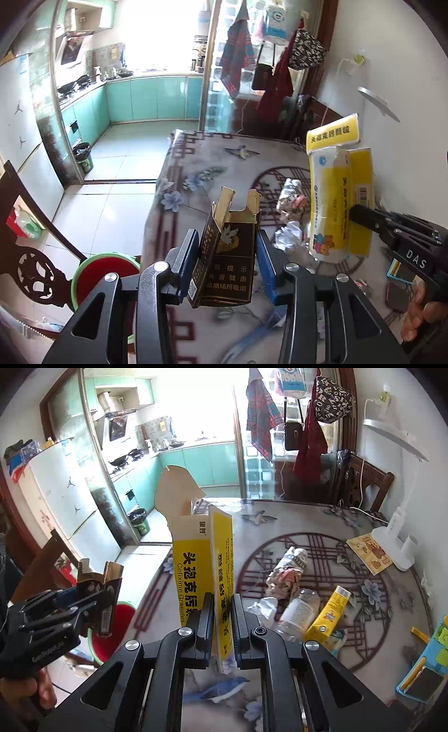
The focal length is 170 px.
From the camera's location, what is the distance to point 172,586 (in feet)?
1.426

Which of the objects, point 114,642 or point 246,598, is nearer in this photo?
point 246,598

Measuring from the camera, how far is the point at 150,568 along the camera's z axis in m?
1.573

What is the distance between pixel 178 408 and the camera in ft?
7.151

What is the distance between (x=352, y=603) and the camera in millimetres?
315

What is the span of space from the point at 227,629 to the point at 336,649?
269 millimetres

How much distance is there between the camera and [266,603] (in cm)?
31.3

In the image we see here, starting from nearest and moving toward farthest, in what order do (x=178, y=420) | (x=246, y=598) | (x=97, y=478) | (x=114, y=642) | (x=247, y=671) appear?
(x=247, y=671)
(x=246, y=598)
(x=114, y=642)
(x=97, y=478)
(x=178, y=420)

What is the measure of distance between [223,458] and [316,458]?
1798mm

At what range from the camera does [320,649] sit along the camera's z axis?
0.060 m

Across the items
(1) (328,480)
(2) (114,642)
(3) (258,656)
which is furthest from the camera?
(1) (328,480)

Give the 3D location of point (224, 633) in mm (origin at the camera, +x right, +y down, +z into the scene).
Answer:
(2, 58, 112)

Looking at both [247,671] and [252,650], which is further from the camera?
[247,671]

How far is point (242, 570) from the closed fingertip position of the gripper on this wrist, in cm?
32.2

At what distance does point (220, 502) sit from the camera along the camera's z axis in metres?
0.721

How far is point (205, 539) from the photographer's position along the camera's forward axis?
126 mm

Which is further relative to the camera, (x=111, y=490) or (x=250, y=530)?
(x=111, y=490)

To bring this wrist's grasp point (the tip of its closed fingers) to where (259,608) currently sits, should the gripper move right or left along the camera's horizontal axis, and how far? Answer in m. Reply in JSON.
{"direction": "right", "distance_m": 0.073}

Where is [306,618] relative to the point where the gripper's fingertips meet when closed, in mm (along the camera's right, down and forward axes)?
(156, 86, 143)

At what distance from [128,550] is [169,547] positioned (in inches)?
21.79

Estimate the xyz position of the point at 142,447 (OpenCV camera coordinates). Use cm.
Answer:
(-140.2, -186.2, 242.1)

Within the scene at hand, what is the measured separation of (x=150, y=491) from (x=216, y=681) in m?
2.616

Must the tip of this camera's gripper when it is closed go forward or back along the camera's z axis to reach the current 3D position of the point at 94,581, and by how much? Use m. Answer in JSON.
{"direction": "forward", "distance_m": 0.023}

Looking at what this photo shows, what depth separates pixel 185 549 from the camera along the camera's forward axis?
0.128 metres

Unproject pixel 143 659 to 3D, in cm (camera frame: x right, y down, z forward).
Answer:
(-3.6, 5.0, 6.2)

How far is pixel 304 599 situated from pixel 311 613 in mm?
31

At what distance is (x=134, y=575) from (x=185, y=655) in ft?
5.548
